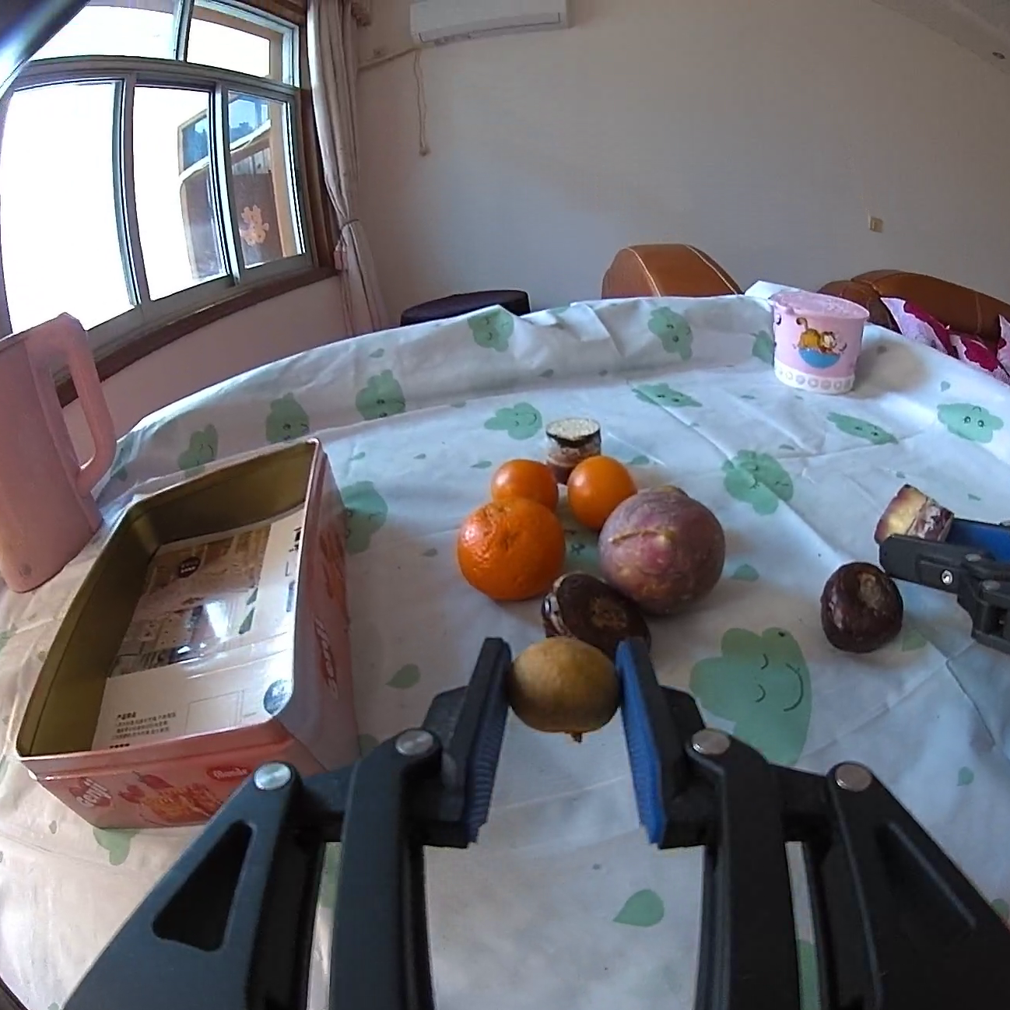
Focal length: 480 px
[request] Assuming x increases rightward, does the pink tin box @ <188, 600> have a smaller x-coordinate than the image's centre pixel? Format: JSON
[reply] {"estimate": "yes"}
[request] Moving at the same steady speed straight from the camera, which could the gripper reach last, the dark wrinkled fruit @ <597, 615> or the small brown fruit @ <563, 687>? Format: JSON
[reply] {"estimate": "the dark wrinkled fruit"}
